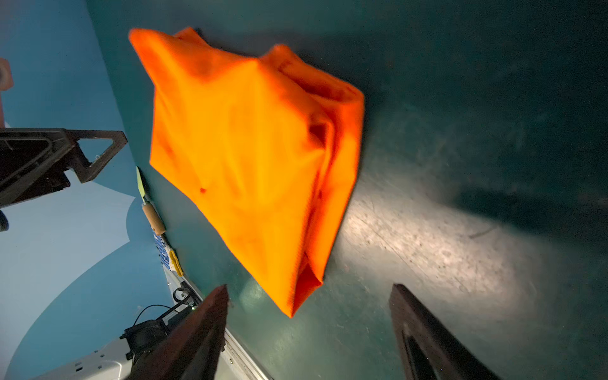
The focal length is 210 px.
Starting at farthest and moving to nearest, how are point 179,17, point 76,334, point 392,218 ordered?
point 76,334 → point 179,17 → point 392,218

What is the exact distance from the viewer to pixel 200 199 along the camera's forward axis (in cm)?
24.7

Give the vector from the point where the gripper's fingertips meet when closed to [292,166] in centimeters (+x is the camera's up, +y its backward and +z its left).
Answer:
(5.8, -4.1, 0.7)

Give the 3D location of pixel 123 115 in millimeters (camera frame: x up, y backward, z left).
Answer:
(144, -515, 441)

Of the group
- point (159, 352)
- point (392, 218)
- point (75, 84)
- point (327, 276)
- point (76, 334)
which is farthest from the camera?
point (76, 334)

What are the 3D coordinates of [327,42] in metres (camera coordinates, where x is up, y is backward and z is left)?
(0.077, -0.129, -0.014)

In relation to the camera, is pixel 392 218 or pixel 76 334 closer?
pixel 392 218

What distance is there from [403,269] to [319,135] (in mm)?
97

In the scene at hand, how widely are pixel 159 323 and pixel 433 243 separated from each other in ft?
1.880

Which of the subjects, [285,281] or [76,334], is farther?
[76,334]

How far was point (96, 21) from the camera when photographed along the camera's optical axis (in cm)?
44.4

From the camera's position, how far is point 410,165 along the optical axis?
0.385 feet

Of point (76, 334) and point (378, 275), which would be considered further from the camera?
point (76, 334)

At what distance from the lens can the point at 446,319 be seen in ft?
0.419

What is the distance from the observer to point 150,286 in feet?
2.389

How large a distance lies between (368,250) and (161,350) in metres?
0.125

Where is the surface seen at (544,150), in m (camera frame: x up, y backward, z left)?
(0.010, -0.084, -0.094)

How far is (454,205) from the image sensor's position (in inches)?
4.29

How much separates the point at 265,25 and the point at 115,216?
726 millimetres

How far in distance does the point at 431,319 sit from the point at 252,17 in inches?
7.87

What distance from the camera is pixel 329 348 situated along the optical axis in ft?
0.703

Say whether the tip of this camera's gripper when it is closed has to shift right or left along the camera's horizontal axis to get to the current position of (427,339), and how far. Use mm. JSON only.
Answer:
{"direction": "right", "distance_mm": 40}

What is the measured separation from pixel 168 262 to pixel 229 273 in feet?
1.162

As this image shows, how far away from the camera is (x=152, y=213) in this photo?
540 mm

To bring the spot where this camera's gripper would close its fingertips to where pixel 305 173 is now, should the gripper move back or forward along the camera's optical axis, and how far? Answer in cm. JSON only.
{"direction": "forward", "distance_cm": 3.7}

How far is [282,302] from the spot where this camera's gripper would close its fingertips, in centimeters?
8.1

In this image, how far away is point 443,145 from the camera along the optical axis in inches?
4.13
